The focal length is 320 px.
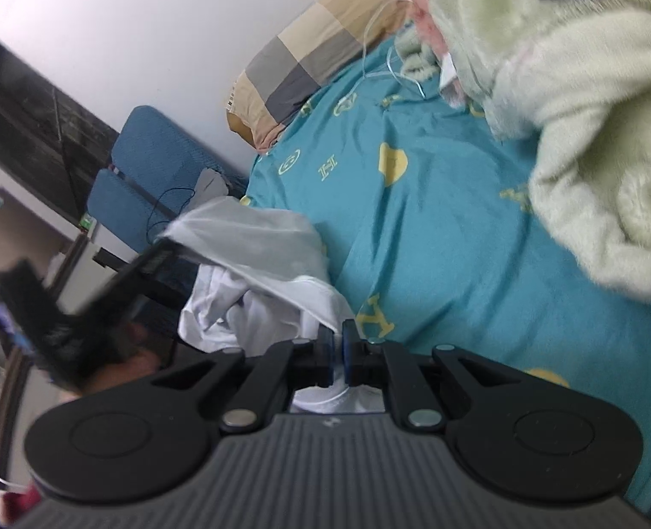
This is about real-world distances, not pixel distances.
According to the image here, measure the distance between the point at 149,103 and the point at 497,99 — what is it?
1407mm

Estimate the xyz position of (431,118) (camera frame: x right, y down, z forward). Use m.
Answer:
(0.159, -0.219, 0.422)

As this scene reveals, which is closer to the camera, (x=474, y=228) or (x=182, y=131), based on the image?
(x=474, y=228)

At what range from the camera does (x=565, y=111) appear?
0.109 metres

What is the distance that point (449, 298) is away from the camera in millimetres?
256

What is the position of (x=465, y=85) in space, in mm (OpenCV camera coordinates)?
(140, -179, 260)

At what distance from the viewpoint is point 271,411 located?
0.062 meters

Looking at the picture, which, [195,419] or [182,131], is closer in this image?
[195,419]

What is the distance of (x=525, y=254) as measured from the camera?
9.14 inches

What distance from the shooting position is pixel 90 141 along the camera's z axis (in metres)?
1.278

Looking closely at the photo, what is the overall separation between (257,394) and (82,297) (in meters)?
0.883

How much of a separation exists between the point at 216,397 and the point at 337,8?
102.6 cm

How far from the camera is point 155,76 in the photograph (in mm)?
1008

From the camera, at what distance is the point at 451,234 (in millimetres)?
295

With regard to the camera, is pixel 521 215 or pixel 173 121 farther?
pixel 173 121

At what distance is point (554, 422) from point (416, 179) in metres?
0.356

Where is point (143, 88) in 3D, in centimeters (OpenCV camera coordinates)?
(-79.1, -74.1, 104.2)

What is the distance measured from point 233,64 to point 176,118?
1.187ft

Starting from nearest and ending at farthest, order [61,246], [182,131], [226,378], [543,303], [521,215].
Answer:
[226,378]
[543,303]
[521,215]
[182,131]
[61,246]

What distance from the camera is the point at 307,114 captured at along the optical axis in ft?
2.619

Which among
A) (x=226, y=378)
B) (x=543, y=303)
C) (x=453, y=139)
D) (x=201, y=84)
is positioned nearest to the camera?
(x=226, y=378)

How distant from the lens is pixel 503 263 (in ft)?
0.784

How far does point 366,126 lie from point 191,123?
39.32 inches
